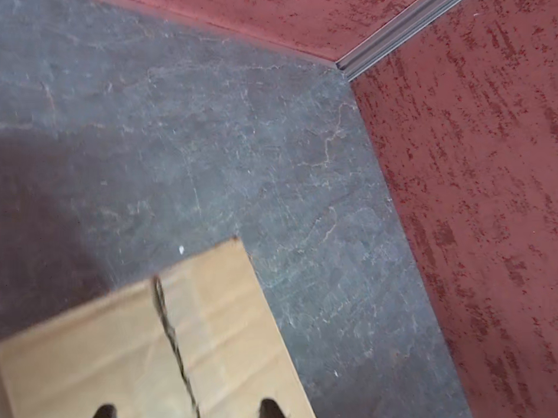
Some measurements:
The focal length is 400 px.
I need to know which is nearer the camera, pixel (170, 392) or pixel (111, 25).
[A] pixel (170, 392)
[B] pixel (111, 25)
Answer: A
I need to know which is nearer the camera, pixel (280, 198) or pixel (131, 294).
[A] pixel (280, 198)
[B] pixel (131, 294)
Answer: B
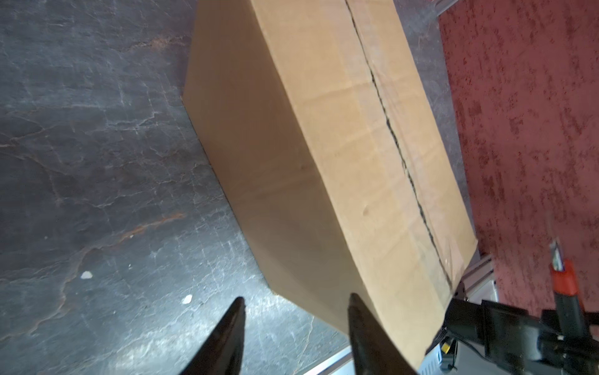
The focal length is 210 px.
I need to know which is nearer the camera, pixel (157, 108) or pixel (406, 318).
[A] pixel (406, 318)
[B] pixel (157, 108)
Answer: A
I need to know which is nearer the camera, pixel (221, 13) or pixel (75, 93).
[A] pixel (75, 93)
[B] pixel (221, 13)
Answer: B
